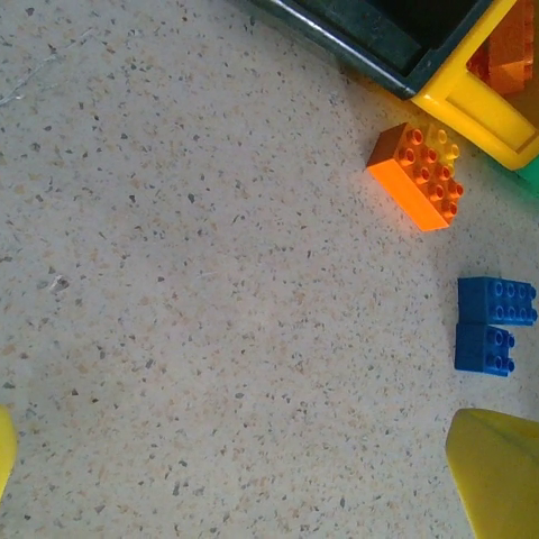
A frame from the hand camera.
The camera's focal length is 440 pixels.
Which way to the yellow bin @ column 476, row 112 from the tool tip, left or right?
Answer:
Right.
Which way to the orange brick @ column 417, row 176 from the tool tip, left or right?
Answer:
Right.
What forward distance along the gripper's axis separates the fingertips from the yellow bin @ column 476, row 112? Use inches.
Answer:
Around 8.4 inches.
